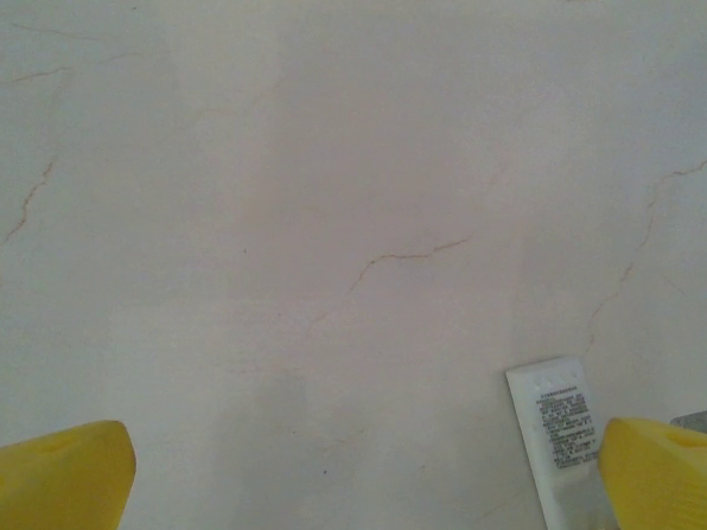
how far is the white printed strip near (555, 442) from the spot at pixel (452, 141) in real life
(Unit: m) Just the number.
0.210
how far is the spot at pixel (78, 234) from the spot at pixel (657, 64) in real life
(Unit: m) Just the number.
0.459
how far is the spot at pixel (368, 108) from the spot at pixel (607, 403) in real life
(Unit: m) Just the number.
0.258
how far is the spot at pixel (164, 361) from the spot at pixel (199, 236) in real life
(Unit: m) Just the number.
0.078
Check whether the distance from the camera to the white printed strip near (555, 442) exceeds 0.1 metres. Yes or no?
Yes
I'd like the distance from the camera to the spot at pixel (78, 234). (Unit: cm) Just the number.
28.2
